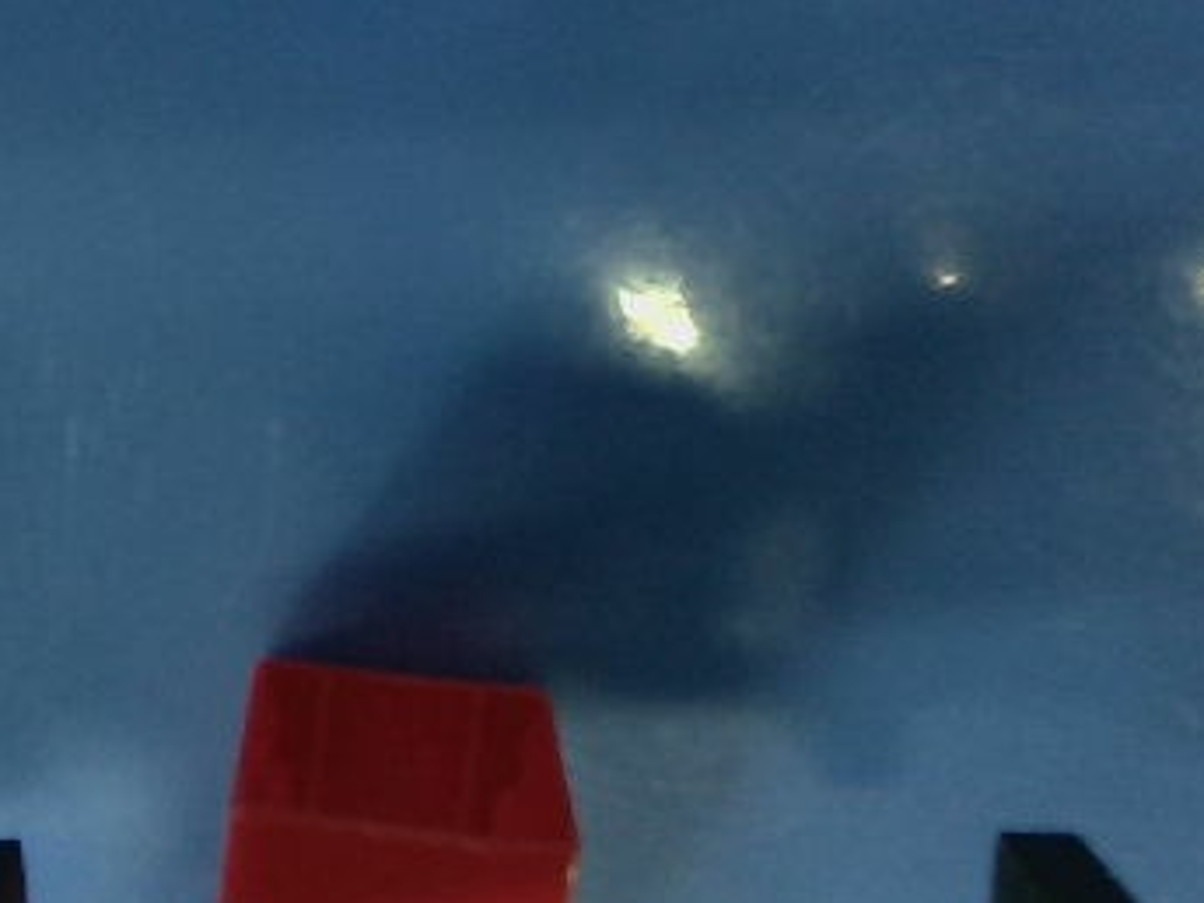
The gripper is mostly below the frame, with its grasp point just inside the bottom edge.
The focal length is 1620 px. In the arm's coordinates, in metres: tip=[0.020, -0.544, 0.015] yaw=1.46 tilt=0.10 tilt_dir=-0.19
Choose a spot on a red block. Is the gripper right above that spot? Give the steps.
Red block: pixel (404, 845)
Going straight down, the gripper lands at: (519, 864)
Error right in the image: about -0.011 m
Error up in the image: about 0.012 m
Image right, in the arm's axes = (cos(yaw), sin(yaw)) = (cos(1.46), sin(1.46)) = (0.111, 0.994)
Image up, in the arm's axes = (-sin(yaw), cos(yaw)) = (-0.994, 0.111)
Move = error right * image right + error up * image up = -0.011 * (0.111, 0.994) + 0.012 * (-0.994, 0.111) = (-0.013, -0.010) m
New position = tip + move = (0.020, -0.544) + (-0.013, -0.010) = (0.007, -0.554) m
Length of the move = sqrt((-0.013)^2 + (-0.010)^2) = 0.016 m
Lined up (within 0.02 m)? 0.016 < 0.02, so yes
